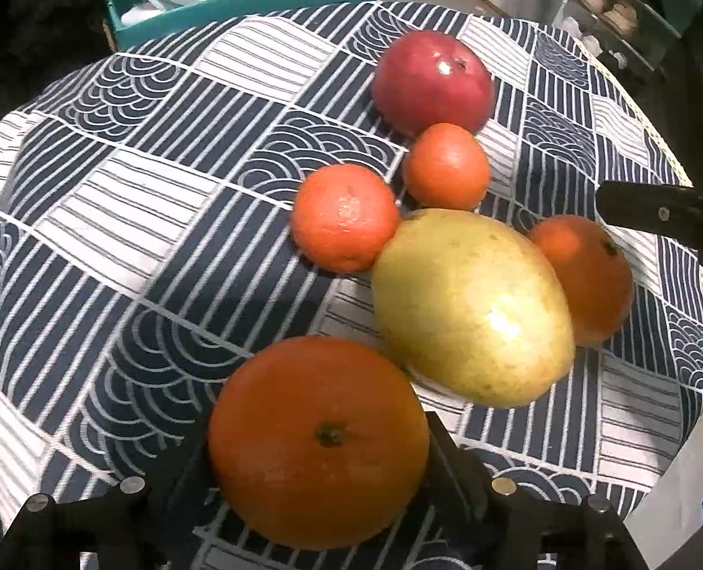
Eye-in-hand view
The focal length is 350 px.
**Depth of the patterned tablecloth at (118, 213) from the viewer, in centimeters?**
14.4 centimeters.

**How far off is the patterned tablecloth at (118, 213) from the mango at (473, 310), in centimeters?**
16.2 centimeters.

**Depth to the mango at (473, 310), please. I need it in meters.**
0.098 meters.

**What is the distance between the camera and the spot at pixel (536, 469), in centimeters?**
12.0 centimeters.

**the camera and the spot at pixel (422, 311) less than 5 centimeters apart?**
No.

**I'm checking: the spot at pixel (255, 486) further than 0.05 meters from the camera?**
Yes.

